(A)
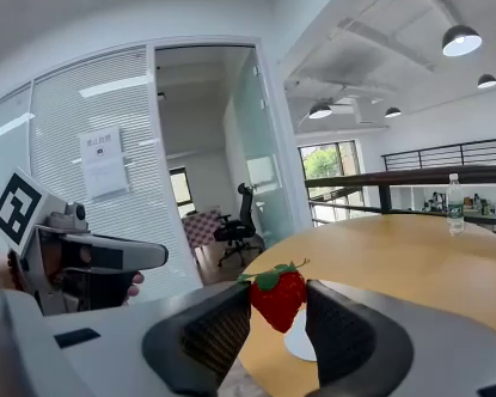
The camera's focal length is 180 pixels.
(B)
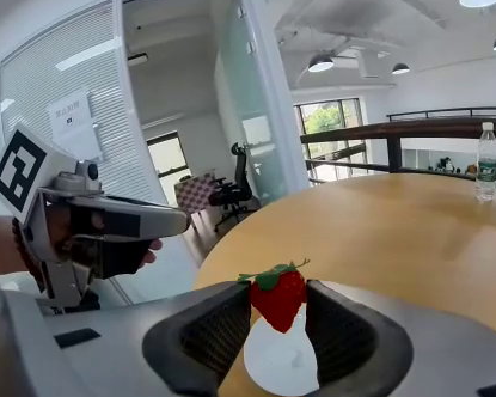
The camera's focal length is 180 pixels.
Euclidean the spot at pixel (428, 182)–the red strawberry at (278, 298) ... 770 mm
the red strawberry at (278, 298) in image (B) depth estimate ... 96 mm
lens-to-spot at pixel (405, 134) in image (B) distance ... 587 mm
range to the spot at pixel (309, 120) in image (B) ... 5187 mm
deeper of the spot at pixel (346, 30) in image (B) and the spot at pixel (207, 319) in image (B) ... The spot at pixel (346, 30) in image (B)
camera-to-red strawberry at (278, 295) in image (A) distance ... 96 mm
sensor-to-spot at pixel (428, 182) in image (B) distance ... 472 mm
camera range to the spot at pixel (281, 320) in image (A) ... 97 mm
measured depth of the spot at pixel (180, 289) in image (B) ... 1405 mm
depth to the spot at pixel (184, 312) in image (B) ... 69 mm
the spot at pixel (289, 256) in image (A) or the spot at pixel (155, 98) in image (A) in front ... The spot at pixel (289, 256) in image (A)
